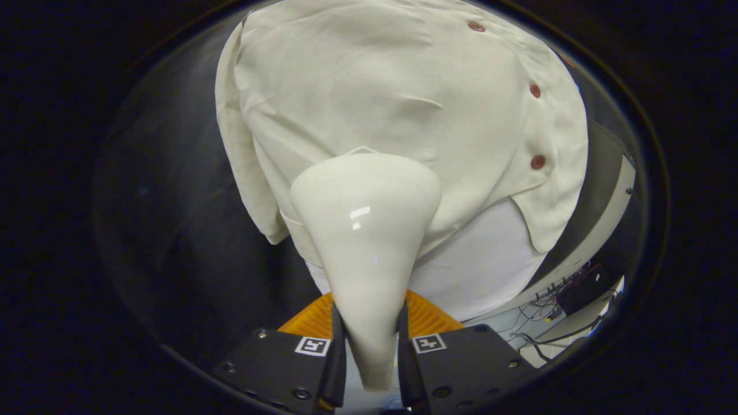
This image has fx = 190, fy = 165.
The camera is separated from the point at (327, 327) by 8.0 cm.
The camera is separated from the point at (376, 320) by 8.9 cm.
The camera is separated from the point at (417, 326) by 7.9 cm.
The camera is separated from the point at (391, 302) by 9.4 cm.
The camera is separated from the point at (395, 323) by 9.3 cm.
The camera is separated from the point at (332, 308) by 10.0 cm.
